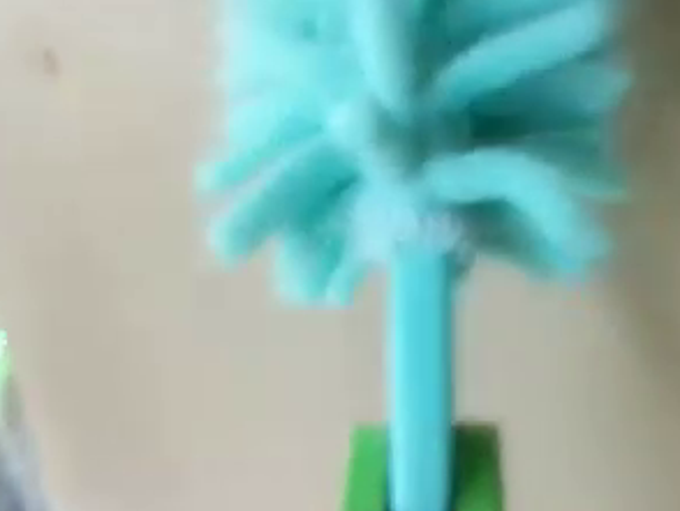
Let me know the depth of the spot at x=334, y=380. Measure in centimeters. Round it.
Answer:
29 centimeters
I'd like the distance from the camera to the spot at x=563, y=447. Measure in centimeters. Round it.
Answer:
23 centimeters
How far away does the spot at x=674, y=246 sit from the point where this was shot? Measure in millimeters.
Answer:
205 millimeters
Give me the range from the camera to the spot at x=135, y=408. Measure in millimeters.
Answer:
386 millimeters
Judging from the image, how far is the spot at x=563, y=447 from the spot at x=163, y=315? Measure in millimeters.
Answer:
194 millimeters
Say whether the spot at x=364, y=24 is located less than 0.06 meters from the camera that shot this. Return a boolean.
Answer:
false
